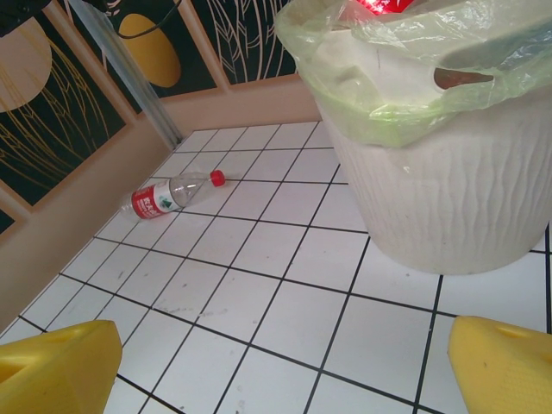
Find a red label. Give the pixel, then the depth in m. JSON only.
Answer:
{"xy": [151, 204], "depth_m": 0.678}

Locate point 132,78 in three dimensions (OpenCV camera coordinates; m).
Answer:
(-0.374, -0.346, 0.883)

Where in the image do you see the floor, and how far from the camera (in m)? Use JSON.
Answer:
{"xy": [285, 293], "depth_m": 0.463}

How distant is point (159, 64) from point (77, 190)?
0.37m

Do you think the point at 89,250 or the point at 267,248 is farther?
the point at 89,250

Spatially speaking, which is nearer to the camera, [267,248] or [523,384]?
[523,384]

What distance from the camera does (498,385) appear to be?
0.241ft

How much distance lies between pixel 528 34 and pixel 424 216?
0.594 ft

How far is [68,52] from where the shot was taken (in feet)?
2.52

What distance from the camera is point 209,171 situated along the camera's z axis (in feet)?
2.55

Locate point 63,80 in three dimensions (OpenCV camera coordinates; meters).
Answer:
(-0.480, -0.294, 0.763)

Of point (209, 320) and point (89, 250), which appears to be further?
point (89, 250)

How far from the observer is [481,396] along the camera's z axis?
7.9cm

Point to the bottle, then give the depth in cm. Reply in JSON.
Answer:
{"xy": [185, 188], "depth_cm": 67.5}

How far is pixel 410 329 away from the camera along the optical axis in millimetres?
370

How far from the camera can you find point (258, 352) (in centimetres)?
41.6

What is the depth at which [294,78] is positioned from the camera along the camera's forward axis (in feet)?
2.34

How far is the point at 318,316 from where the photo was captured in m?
0.42

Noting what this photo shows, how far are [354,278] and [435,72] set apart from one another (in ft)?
0.93

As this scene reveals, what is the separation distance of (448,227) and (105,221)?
0.76 metres
